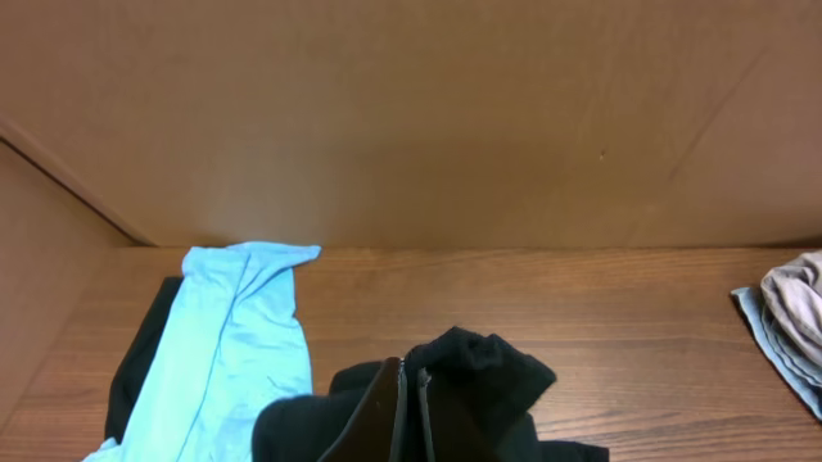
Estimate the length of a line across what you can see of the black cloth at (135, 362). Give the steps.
Real span ≈ 24.6 cm
Edge pixels: (106, 438), (168, 278)
Span in pixels = √((168 - 106)² + (438 - 278)²) = 172 px
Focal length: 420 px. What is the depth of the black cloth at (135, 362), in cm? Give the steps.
Distance = focal length × real span / span in pixels = 420 × 24.6 / 172 = 60.1 cm
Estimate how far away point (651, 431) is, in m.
0.52
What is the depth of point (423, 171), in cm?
54.0
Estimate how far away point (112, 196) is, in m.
0.63
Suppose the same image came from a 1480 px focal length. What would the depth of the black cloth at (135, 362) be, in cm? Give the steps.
Distance = focal length × real span / span in pixels = 1480 × 24.6 / 172 = 211.7 cm
